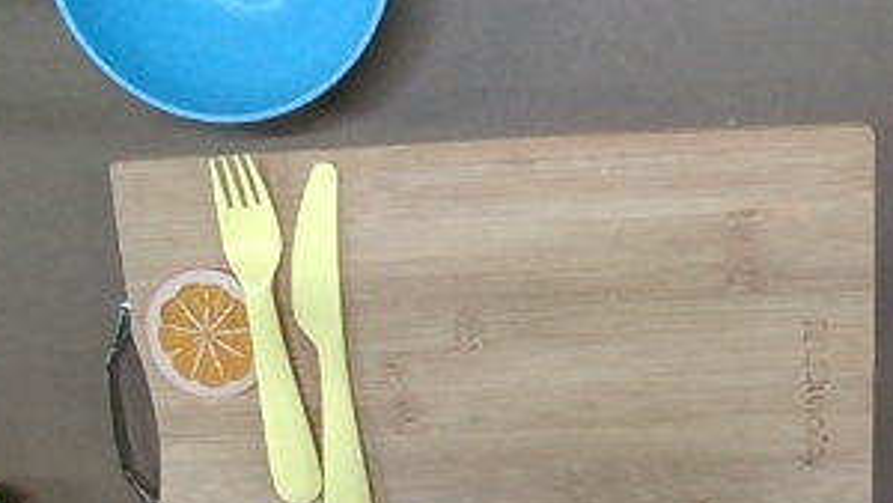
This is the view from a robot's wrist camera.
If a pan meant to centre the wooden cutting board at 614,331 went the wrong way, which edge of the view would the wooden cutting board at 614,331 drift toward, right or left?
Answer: right
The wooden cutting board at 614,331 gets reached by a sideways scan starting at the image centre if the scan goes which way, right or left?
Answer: right
